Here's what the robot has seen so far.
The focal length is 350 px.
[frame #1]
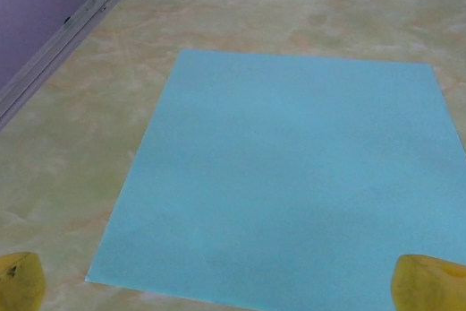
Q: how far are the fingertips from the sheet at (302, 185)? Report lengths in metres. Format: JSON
{"result_m": 0.116}

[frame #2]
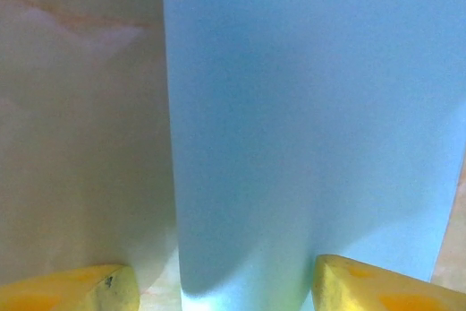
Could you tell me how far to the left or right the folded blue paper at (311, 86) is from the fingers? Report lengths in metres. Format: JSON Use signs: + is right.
{"right_m": 0.022}

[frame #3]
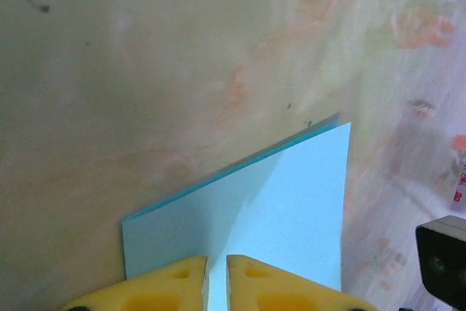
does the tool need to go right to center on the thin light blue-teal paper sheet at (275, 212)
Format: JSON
{"result": true}

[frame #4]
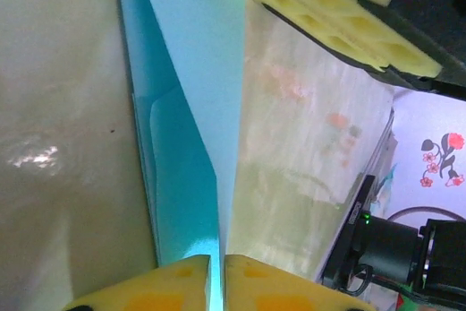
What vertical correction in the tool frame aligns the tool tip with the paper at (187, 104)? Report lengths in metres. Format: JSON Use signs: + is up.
{"up_m": 0.040}

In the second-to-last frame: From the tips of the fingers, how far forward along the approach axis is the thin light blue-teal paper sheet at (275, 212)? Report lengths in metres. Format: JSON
{"result_m": 0.023}

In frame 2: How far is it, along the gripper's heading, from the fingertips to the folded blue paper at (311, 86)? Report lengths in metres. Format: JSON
{"result_m": 0.009}

